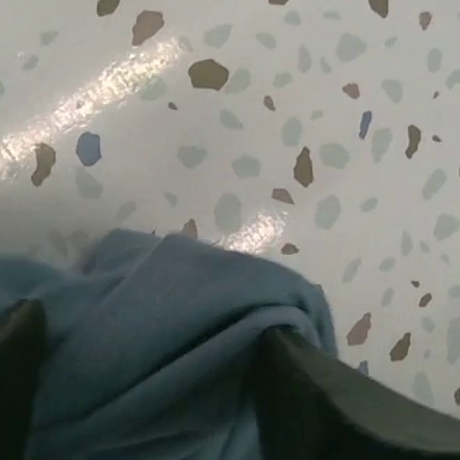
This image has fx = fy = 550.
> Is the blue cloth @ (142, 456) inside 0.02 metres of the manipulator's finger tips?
no
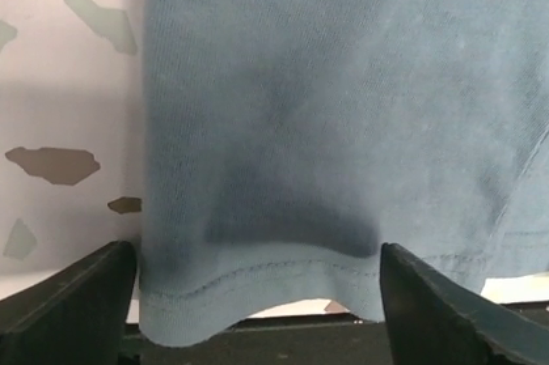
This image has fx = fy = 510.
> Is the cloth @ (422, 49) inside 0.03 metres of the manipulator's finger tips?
no
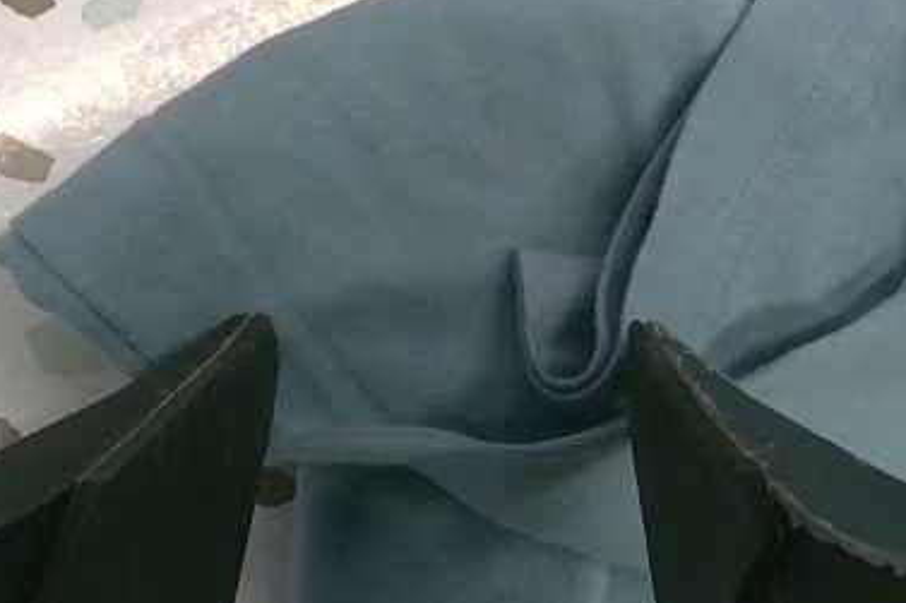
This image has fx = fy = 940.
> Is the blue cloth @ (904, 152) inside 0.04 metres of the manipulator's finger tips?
no
